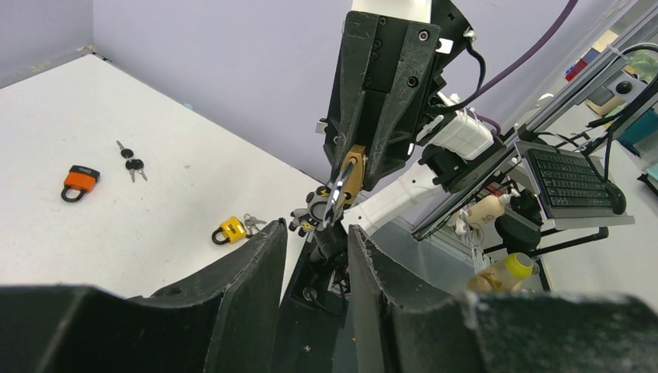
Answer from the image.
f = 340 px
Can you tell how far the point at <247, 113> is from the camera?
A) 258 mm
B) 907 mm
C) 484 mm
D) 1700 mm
B
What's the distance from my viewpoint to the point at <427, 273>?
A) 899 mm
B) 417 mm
A
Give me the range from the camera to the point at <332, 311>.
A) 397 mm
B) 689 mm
B
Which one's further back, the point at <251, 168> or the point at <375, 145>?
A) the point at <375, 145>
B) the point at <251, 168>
B
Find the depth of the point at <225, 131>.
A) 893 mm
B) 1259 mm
A
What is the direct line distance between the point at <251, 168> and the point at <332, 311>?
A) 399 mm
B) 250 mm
A
